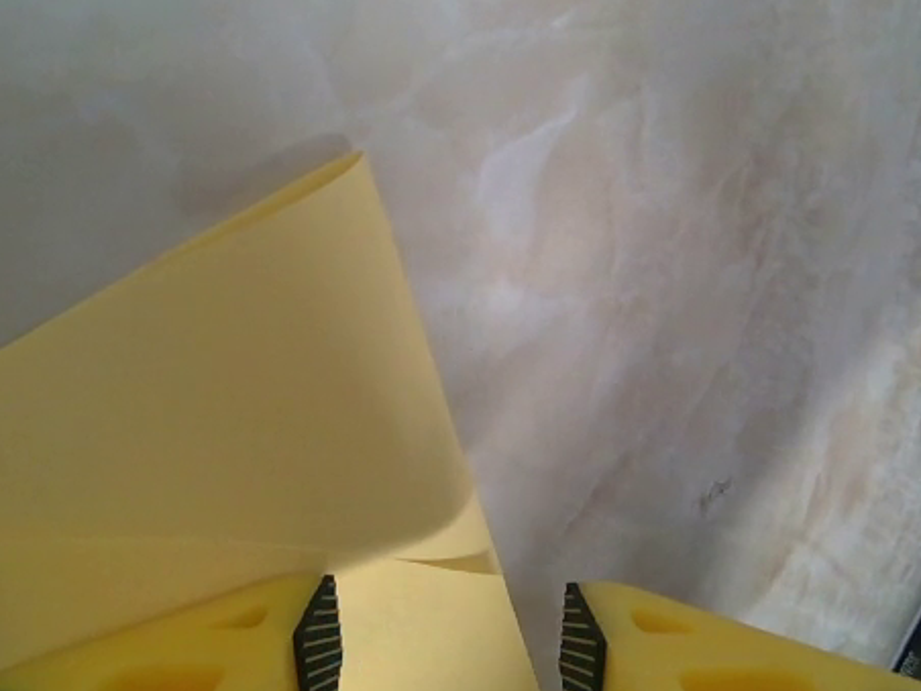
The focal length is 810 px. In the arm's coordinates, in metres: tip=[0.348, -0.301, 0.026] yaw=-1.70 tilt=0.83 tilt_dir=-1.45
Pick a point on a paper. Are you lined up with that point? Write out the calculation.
Paper: at (170, 420)
Going straight down, the gripper lands at: (378, 576)
Offset right in the picture ≈ -0.026 m
Offset up in the picture ≈ 0.029 m
Picture right, in the arm's axes = (cos(yaw), sin(yaw)) = (cos(-1.70), sin(-1.70)) = (-0.129, -0.992)
Picture up, in the arm's axes = (-sin(yaw), cos(yaw)) = (0.992, -0.129)
Move = offset right × picture right + offset up × picture up = -0.026 × (-0.129, -0.992) + 0.029 × (0.992, -0.129) = (0.032, 0.022) m
Target = tip + move = (0.348, -0.301) + (0.032, 0.022) = (0.380, -0.279) m
Distance to move = √(0.032² + 0.022²) = 0.039 m
Lined up (within 0.02 m)? 0.039 ≥ 0.02, so no
